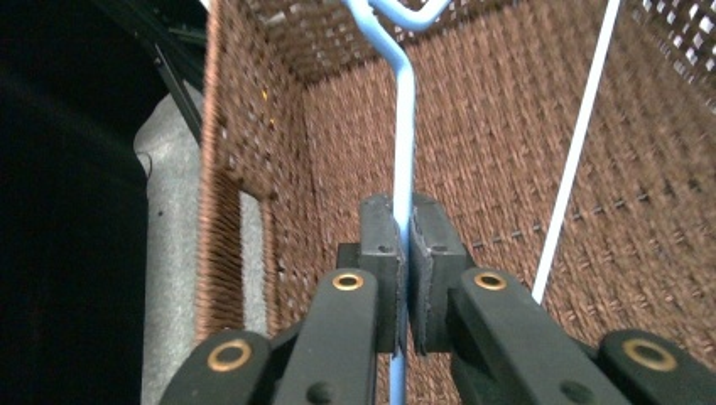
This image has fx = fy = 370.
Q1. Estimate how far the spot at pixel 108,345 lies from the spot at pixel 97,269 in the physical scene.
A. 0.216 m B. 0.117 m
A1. A. 0.216 m

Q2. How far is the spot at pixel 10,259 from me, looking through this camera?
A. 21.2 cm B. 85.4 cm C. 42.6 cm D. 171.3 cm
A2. B. 85.4 cm

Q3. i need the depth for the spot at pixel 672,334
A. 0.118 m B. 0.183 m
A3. B. 0.183 m

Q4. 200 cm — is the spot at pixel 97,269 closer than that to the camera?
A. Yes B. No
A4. A. Yes

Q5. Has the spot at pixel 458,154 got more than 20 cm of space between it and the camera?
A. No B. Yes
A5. B. Yes

